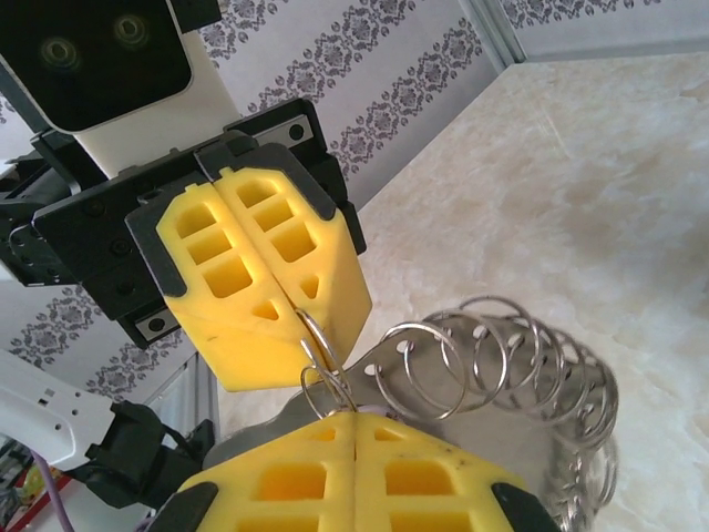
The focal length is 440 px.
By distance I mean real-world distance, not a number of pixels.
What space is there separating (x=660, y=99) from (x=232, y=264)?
1.690 ft

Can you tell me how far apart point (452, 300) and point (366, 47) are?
0.471m

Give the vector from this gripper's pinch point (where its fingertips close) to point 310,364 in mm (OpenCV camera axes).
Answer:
(-11, -14, 7)

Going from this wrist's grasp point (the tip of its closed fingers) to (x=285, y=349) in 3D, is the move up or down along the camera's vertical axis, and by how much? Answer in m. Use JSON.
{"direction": "up", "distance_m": 0.017}

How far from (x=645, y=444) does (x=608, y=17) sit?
21.75 inches

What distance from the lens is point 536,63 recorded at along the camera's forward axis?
0.675 m

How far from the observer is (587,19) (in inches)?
23.27

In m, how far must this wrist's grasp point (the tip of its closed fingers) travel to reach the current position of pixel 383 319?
0.417

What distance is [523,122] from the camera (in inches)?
23.23

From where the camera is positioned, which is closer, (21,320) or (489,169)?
(489,169)

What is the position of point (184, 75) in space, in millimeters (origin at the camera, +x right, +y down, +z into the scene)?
(-51, -58, 130)

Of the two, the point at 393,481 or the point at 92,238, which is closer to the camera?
the point at 393,481

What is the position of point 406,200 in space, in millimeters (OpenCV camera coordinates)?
(78, -108, 665)

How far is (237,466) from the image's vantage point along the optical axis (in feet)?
0.226

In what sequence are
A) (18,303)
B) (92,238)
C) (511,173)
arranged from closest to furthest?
(92,238), (511,173), (18,303)

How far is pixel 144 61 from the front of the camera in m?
0.120

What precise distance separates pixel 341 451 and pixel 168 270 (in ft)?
0.214

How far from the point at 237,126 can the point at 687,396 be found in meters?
0.299

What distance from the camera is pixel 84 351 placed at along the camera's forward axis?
29.08 inches

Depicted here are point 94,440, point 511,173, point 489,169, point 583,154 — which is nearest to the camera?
point 94,440

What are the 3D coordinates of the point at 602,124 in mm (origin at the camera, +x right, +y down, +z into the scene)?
(275, -163, 481)

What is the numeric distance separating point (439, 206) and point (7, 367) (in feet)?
1.651

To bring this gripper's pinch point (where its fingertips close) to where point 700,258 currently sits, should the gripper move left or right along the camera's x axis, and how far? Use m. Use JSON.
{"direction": "right", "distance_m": 0.251}

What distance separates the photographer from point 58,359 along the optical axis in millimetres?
729

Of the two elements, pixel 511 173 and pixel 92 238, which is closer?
pixel 92 238

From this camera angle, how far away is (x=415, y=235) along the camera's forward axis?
58.1 centimetres

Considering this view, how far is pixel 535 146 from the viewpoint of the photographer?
535 mm
